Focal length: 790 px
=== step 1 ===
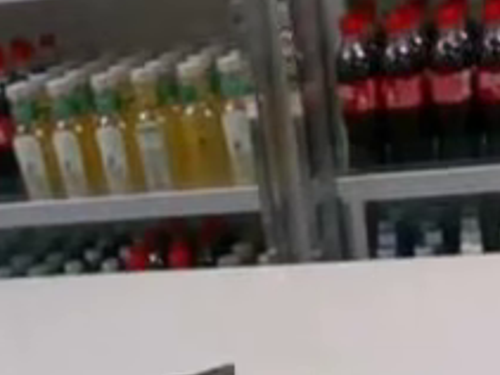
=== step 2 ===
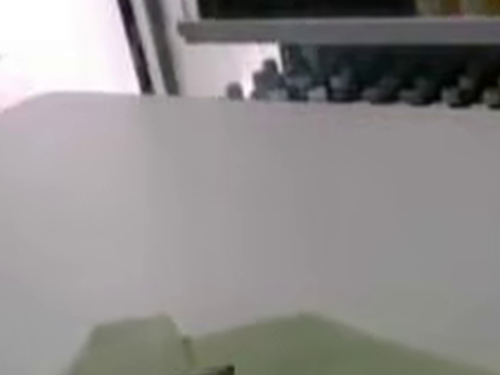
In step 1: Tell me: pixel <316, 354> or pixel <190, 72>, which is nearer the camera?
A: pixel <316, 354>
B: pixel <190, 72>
A
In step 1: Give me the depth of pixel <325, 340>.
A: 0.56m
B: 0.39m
A
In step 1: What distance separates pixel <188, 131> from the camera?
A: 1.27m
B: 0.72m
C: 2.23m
A
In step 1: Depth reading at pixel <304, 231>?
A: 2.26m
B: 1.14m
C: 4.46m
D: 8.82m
B
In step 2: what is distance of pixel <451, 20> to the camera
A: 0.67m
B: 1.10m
B
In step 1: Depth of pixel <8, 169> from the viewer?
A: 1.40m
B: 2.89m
A
